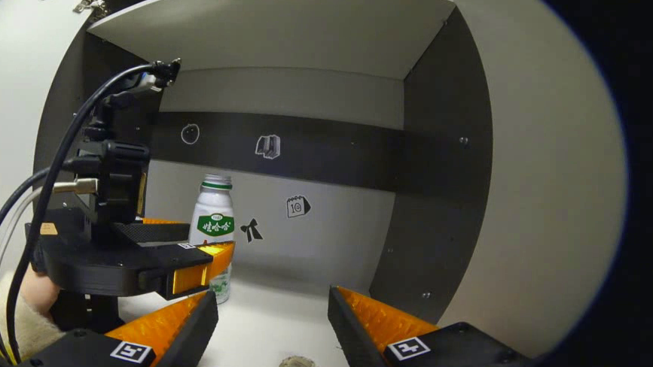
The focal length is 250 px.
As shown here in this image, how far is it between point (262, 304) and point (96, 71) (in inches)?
19.89

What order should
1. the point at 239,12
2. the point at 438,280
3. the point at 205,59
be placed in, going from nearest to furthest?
the point at 438,280 → the point at 239,12 → the point at 205,59

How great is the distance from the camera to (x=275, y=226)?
0.399 meters

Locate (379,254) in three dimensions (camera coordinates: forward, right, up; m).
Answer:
(0.400, 0.098, -0.139)

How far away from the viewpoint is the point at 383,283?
1.099 feet

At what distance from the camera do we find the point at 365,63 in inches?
14.07

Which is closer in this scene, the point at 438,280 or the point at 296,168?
the point at 438,280

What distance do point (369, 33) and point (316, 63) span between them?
139 millimetres

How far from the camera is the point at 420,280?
0.221 metres

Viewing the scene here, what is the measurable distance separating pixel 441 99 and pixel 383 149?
165mm

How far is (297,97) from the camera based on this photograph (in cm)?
39.6

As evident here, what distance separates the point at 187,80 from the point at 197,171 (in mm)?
226

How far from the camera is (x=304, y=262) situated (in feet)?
1.317

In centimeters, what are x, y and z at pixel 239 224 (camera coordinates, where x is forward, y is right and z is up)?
(40.0, -15.1, -8.4)

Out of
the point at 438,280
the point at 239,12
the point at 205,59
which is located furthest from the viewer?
the point at 205,59

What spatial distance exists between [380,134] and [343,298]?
324 mm

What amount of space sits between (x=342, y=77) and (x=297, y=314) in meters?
0.445

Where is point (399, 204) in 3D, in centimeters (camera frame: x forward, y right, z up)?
(36.8, 11.7, -3.7)

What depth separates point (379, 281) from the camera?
1.171 ft

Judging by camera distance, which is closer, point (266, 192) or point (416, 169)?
point (416, 169)

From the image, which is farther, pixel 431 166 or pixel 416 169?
pixel 416 169

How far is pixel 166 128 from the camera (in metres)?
0.396

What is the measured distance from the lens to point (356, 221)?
39.8 centimetres
